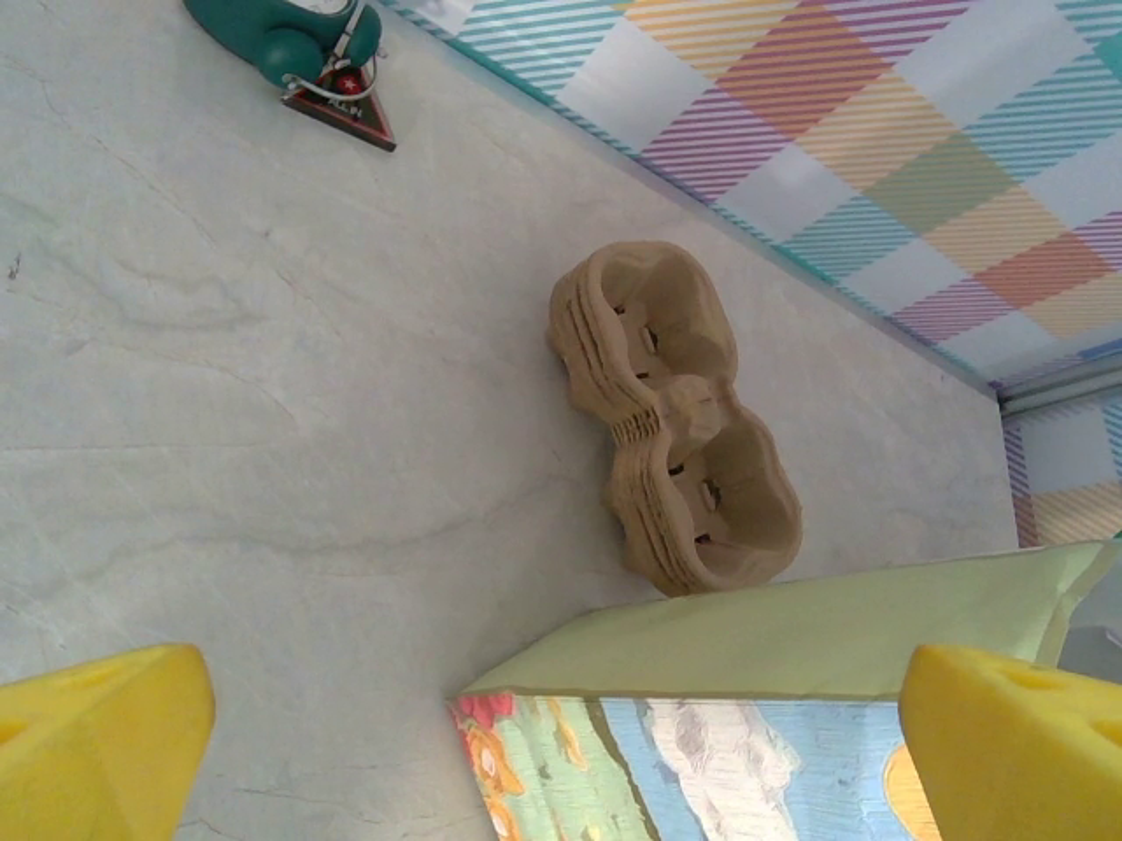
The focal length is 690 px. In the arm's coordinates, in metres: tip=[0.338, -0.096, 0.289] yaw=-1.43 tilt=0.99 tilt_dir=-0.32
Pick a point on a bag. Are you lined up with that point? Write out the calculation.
Bag: at (789, 633)
Going straight down, the gripper lands at: (208, 700)
Offset right in the image ≈ 0.160 m
Offset up in the image ≈ 0.021 m
Image right, in the arm's axes = (cos(yaw), sin(yaw)) = (cos(-1.43), sin(-1.43)) = (0.140, -0.990)
Image up, in the arm's axes = (-sin(yaw), cos(yaw)) = (0.990, 0.140)
Move = offset right × image right + offset up × image up = 0.160 × (0.140, -0.990) + 0.021 × (0.990, 0.140) = (0.043, -0.155) m
Target = tip + move = (0.338, -0.096) + (0.043, -0.155) = (0.381, -0.251) m
Length of the move = √(0.043² + (-0.155)²) = 0.161 m
Lined up (within 0.02 m)? 0.161 ≥ 0.02, so no
